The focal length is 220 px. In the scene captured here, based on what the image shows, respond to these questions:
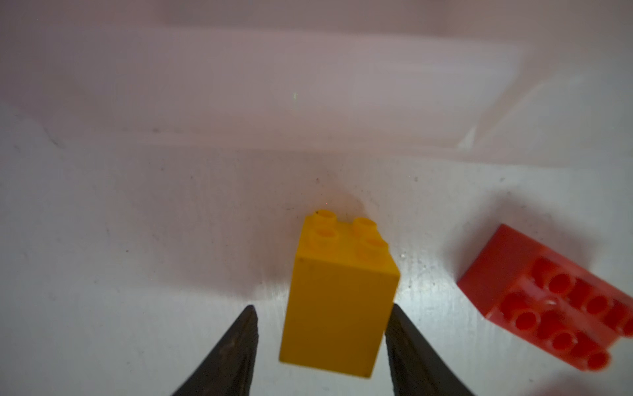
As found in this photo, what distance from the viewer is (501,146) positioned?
8.3cm

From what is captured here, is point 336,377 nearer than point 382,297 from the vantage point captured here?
No

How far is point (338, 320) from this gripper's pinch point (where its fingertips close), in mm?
31

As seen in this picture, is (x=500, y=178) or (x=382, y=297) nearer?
(x=382, y=297)

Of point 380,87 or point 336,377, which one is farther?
point 336,377

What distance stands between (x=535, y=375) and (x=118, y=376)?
215mm

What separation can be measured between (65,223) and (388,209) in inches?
5.57

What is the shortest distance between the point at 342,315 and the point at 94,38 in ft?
0.405

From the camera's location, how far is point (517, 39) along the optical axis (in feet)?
0.228

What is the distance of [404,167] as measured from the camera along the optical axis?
8.7 cm

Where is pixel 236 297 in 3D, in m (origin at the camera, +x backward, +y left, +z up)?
(-0.104, 0.038, -0.045)

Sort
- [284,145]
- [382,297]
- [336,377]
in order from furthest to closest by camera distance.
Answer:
[336,377], [284,145], [382,297]

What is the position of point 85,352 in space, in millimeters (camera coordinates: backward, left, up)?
(-115, 121, -77)

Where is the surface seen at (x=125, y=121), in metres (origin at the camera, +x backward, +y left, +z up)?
(-0.086, 0.075, 0.027)

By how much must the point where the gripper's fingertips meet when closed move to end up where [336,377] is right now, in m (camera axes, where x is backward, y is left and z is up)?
(-0.019, -0.010, -0.038)

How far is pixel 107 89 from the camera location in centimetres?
8.3

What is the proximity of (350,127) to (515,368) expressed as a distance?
0.136 meters

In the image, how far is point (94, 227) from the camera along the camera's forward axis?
0.098m

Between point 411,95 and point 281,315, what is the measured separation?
0.341 ft

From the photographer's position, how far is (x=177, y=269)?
102 millimetres

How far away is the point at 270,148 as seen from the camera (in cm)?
8.7

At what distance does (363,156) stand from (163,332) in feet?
0.413

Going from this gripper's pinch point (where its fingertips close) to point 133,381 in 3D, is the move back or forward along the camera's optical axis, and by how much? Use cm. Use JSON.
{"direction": "forward", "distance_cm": 2.4}

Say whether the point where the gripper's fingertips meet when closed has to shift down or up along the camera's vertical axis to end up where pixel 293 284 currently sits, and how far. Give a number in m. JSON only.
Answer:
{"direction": "up", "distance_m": 0.025}

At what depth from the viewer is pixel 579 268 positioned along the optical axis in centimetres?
7.4

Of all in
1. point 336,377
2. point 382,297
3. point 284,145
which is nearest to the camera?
point 382,297

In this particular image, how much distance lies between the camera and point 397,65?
0.243 ft
